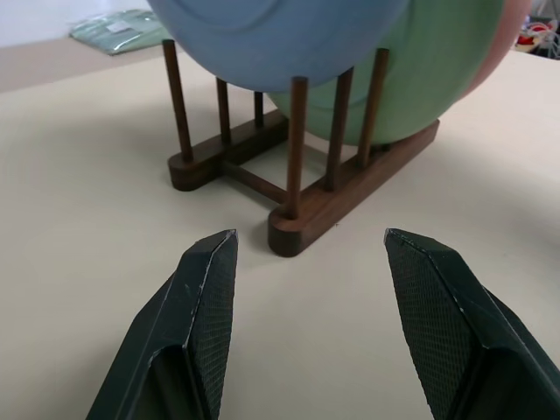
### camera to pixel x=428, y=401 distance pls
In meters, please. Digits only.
0.075

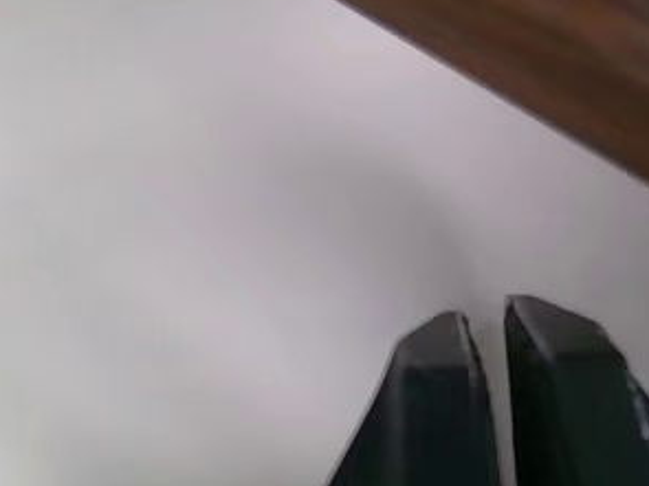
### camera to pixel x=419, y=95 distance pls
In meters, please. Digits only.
0.135

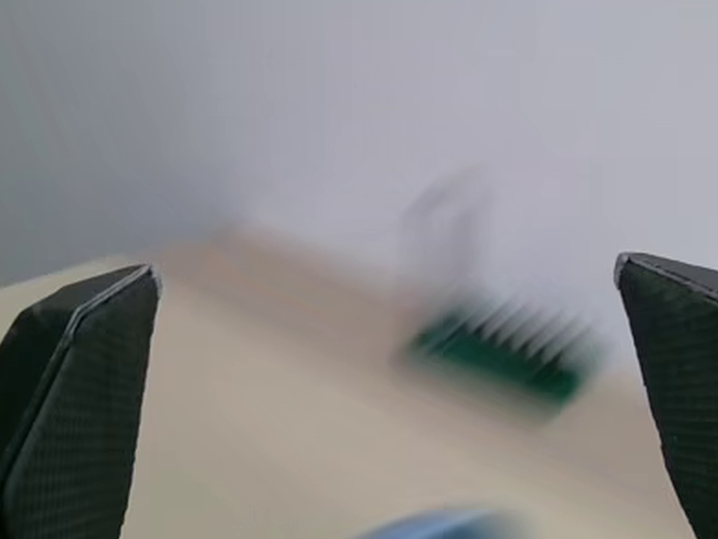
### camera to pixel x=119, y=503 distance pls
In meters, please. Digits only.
0.083

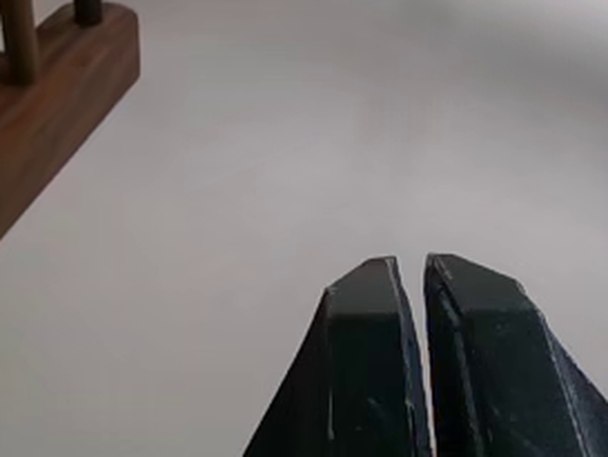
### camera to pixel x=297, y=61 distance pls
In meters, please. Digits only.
0.282

